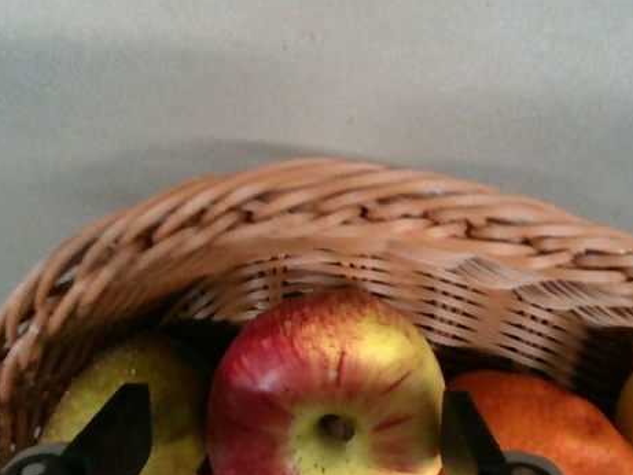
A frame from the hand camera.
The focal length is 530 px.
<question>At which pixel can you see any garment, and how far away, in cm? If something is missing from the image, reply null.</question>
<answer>null</answer>
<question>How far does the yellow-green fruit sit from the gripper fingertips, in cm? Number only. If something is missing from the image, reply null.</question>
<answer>3.6</answer>
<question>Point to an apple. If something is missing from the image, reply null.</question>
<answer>(324, 416)</answer>
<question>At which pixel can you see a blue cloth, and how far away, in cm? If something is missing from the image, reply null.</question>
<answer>null</answer>
